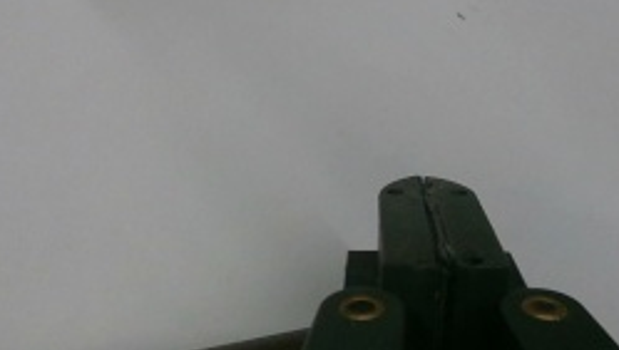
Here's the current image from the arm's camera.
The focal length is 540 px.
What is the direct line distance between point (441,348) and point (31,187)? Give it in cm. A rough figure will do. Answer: That's roughly 10 centimetres.
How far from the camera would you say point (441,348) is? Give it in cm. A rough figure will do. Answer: Around 8 centimetres.
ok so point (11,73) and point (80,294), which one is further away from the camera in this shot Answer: Point (11,73).
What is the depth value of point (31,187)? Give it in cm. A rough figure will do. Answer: Around 13 centimetres.
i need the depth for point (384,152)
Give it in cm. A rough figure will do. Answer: I'd estimate 14 centimetres.
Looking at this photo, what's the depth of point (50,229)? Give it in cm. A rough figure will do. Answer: Somewhere near 12 centimetres.
